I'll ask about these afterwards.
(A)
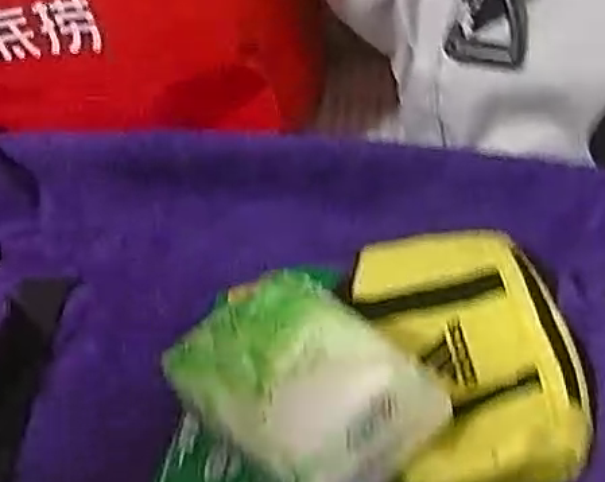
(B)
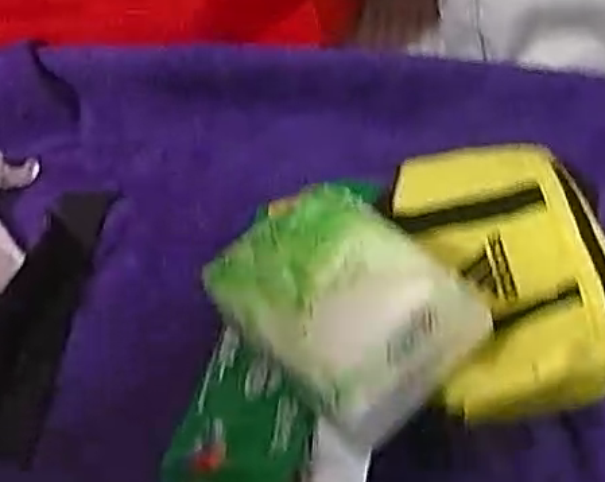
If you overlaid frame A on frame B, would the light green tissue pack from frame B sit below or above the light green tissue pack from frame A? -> Above
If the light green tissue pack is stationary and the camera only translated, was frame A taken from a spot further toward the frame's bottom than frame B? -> No
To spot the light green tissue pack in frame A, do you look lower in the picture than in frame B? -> Yes
